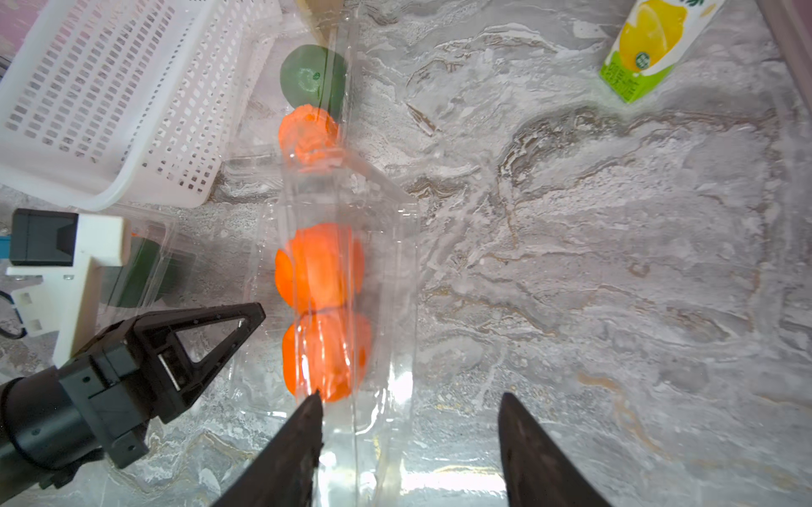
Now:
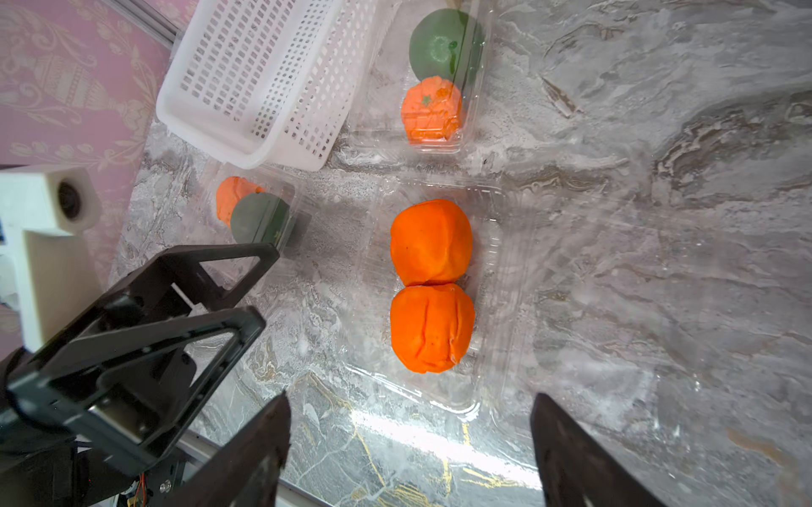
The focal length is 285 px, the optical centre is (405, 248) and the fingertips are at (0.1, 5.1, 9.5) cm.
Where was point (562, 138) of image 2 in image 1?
[428, 153]
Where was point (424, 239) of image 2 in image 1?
[316, 261]
